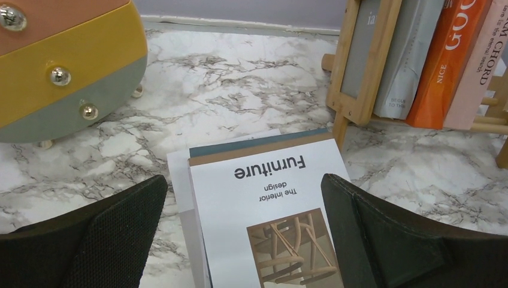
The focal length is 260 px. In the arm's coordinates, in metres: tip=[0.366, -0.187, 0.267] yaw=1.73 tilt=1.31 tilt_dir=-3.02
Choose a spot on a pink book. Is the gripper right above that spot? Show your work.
Pink book: pixel (492, 37)
Going straight down, the gripper lands at: (231, 212)
Error right in the image ~ 0.290 m
Error up in the image ~ 0.194 m
Image right, in the arm's axes = (cos(yaw), sin(yaw)) = (cos(1.73), sin(1.73)) = (-0.159, 0.987)
Image up, in the arm's axes = (-sin(yaw), cos(yaw)) = (-0.987, -0.159)
Move = error right * image right + error up * image up = 0.290 * (-0.159, 0.987) + 0.194 * (-0.987, -0.159) = (-0.238, 0.255) m
Goal = tip + move = (0.366, -0.187) + (-0.238, 0.255) = (0.128, 0.068) m
Distance to move = sqrt((-0.238)**2 + 0.255**2) = 0.349 m
Lined up (within 0.02 m)? 0.349 >= 0.02, so no
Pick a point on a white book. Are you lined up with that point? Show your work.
White book: pixel (256, 183)
Going straight down, the gripper lands at: (231, 212)
Error right in the image ~ 0.023 m
Error up in the image ~ 0.029 m
Image right, in the arm's axes = (cos(yaw), sin(yaw)) = (cos(1.73), sin(1.73)) = (-0.159, 0.987)
Image up, in the arm's axes = (-sin(yaw), cos(yaw)) = (-0.987, -0.159)
Move = error right * image right + error up * image up = 0.023 * (-0.159, 0.987) + 0.029 * (-0.987, -0.159) = (-0.032, 0.018) m
Goal = tip + move = (0.366, -0.187) + (-0.032, 0.018) = (0.334, -0.169) m
Distance to move = sqrt((-0.032)**2 + 0.018**2) = 0.037 m
Lined up (within 0.02 m)? 0.037 >= 0.02, so no
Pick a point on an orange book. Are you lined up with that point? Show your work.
Orange book: pixel (441, 88)
Going straight down, the gripper lands at: (231, 212)
Error right in the image ~ 0.244 m
Error up in the image ~ 0.147 m
Image right, in the arm's axes = (cos(yaw), sin(yaw)) = (cos(1.73), sin(1.73)) = (-0.159, 0.987)
Image up, in the arm's axes = (-sin(yaw), cos(yaw)) = (-0.987, -0.159)
Move = error right * image right + error up * image up = 0.244 * (-0.159, 0.987) + 0.147 * (-0.987, -0.159) = (-0.184, 0.217) m
Goal = tip + move = (0.366, -0.187) + (-0.184, 0.217) = (0.182, 0.030) m
Distance to move = sqrt((-0.184)**2 + 0.217**2) = 0.285 m
Lined up (within 0.02 m)? 0.285 >= 0.02, so no
